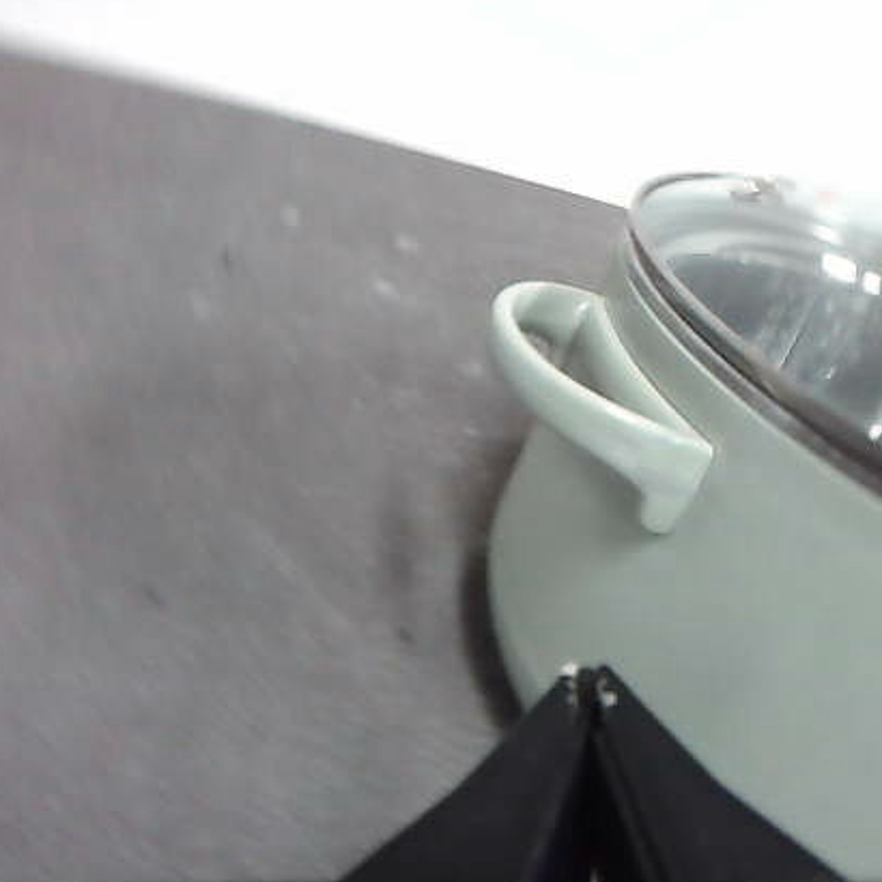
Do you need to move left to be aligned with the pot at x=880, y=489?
No
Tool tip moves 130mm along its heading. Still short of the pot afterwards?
No
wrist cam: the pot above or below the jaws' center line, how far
9mm up
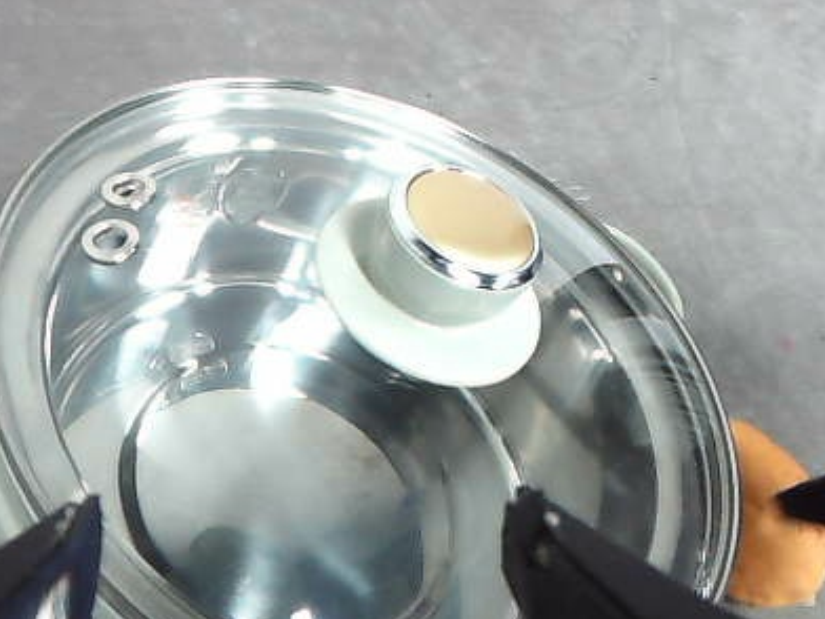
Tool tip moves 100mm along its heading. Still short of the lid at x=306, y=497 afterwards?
Yes
